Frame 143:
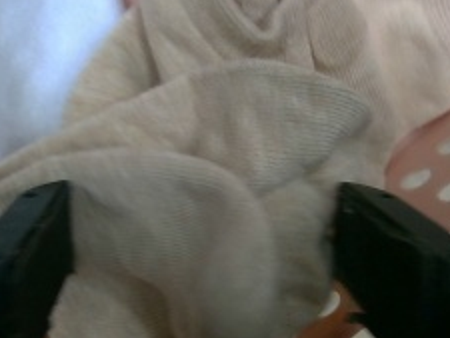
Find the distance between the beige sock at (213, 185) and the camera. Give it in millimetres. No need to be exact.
84 millimeters

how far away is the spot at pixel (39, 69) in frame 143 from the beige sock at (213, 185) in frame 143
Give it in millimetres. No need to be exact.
69 millimeters

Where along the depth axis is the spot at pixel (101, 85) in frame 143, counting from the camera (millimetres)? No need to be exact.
114 millimeters

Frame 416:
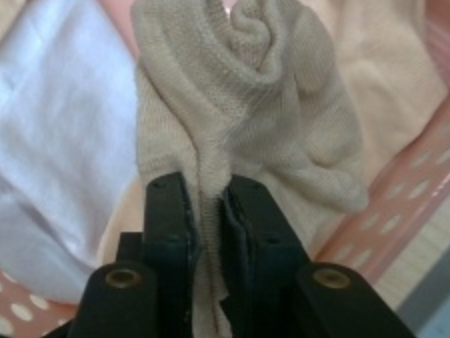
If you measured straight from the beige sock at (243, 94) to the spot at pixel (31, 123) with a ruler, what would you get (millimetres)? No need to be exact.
93 millimeters

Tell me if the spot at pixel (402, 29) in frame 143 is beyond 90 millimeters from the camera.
yes

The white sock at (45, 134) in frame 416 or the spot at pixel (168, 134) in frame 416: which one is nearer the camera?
the spot at pixel (168, 134) in frame 416

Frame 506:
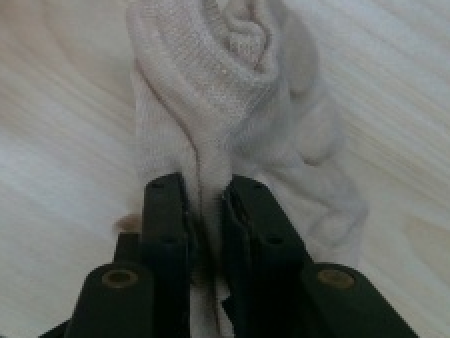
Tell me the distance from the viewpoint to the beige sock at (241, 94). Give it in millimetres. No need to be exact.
92 millimeters

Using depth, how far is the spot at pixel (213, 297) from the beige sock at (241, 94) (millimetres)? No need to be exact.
47 millimeters

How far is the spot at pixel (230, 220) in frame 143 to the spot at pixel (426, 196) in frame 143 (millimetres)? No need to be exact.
69 millimeters

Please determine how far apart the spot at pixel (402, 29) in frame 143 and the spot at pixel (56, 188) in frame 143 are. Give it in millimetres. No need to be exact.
117 millimeters

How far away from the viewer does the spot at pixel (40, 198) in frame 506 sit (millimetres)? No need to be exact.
153 millimeters

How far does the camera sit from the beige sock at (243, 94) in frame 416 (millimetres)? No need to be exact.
98 millimeters

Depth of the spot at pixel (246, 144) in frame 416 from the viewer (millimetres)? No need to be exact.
113 millimeters

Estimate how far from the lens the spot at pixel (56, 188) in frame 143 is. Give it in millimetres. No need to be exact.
84 millimeters

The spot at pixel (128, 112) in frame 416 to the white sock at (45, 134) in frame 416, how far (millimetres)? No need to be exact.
38 millimeters

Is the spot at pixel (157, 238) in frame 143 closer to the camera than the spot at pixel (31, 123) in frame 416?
yes

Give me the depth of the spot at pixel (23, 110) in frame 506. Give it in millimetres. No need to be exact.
146 millimeters

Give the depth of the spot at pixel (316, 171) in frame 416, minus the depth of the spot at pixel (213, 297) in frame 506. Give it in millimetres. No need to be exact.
37 millimeters

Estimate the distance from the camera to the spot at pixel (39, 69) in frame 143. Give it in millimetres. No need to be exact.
119 millimeters

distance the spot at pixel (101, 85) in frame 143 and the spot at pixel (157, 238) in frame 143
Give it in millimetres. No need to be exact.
50 millimeters

